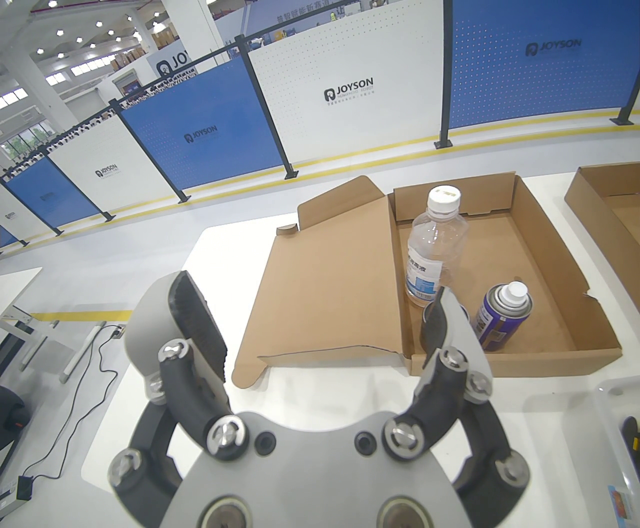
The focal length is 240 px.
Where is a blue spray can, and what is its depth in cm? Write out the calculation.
Location: (501, 314)
Edges: (483, 299), (517, 328)
Span in the image = √((517 − 483)² + (328 − 299)²) = 45 px
Actual span ≈ 4.5 cm
Distance = focal length × actual span / span in the image = 240 × 4.5 / 45 = 24.0 cm
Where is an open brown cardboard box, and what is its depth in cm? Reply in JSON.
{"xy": [514, 358], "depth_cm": 23.5}
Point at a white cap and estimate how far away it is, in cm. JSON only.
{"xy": [444, 200], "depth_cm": 23.3}
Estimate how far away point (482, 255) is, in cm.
38.7
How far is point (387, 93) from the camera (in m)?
1.879
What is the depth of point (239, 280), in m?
0.516
